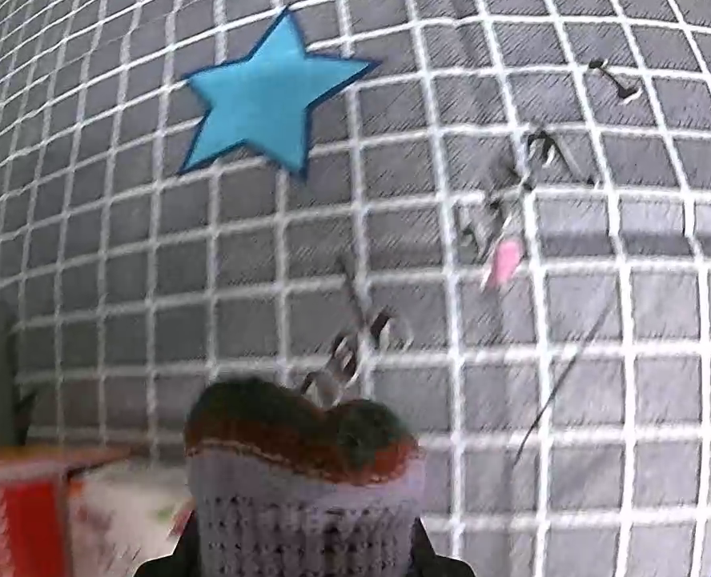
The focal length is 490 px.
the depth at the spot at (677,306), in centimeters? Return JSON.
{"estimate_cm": 20.0}
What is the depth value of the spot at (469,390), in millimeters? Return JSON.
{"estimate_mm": 220}
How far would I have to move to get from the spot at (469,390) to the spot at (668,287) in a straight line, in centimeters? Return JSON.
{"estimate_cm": 11.2}
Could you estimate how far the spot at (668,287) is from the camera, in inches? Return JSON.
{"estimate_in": 8.0}
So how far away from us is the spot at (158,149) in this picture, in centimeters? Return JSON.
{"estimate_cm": 29.9}
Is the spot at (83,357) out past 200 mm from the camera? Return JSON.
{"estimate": true}
